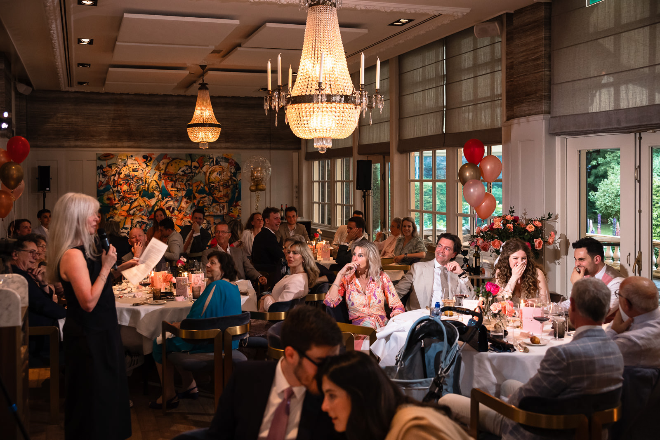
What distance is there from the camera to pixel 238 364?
7.26 ft

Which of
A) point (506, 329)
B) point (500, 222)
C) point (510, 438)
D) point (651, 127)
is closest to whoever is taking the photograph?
point (510, 438)

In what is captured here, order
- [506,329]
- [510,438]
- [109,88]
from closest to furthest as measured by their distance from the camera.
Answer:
[510,438] → [506,329] → [109,88]

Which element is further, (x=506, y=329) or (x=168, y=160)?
(x=168, y=160)

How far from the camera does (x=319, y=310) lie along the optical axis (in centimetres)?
222

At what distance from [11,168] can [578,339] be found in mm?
7055

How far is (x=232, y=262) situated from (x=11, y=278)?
90.0 inches

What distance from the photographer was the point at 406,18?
22.9ft

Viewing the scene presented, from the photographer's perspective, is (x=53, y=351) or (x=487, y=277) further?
(x=487, y=277)

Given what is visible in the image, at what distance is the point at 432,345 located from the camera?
11.1ft

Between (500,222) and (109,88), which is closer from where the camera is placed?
(500,222)

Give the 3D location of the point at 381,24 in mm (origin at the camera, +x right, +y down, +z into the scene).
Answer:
(654, -2464, 7250)

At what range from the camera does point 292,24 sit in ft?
22.7

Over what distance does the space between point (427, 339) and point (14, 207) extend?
9620mm

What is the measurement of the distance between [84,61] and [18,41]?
1.85m

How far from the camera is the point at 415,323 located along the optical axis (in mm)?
3426

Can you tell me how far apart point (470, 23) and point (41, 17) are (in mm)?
4993

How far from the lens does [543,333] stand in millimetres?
3973

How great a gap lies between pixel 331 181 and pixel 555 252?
674 centimetres

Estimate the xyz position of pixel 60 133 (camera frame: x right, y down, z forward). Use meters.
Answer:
(-5.77, -1.86, 12.30)

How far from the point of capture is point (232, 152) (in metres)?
13.7

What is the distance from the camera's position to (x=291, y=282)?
5.11 m

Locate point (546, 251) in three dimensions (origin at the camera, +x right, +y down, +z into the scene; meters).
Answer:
(2.46, 0.36, 6.54)
